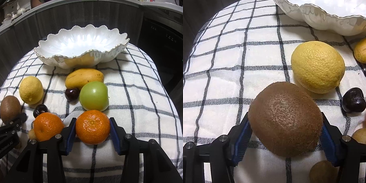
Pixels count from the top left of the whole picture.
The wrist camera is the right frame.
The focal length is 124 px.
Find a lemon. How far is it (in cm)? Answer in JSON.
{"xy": [317, 66], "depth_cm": 10.8}
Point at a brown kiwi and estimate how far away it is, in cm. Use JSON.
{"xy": [285, 119], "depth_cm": 7.8}
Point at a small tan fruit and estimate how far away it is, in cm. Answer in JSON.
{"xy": [362, 136], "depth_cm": 9.3}
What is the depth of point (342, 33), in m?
0.166
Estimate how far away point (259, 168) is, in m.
0.100
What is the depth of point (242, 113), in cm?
13.4
